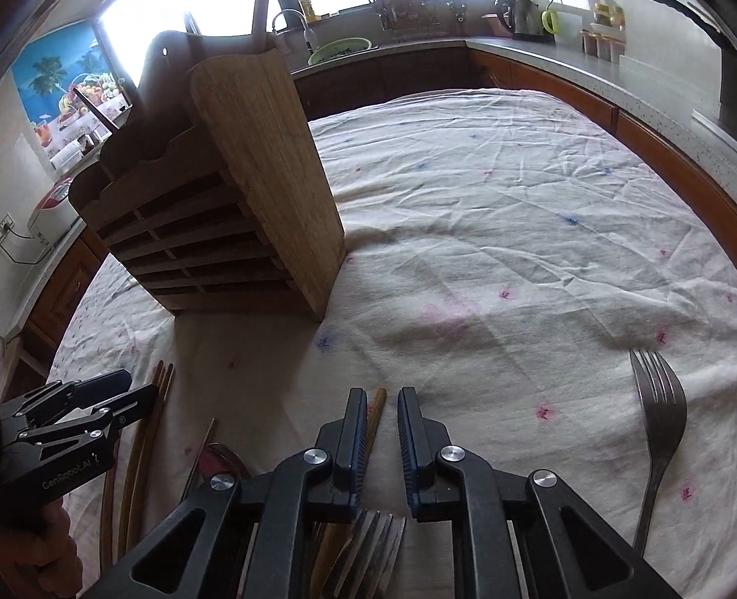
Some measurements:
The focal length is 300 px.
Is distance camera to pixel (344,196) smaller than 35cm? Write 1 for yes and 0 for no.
1
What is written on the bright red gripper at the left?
The gripper is black, not red; it reads "GenRobot.AI".
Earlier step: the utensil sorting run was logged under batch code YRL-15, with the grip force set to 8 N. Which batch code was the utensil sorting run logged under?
The run was logged under batch code YRL-15.
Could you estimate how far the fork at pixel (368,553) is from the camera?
8.5cm
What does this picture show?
A kitchen table covered with a pale cloth, with a wooden rack, chopsticks and forks on it, and black grippers reaching in.
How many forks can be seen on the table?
Two
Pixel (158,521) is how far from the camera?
10.6cm
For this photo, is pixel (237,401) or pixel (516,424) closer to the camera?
pixel (516,424)
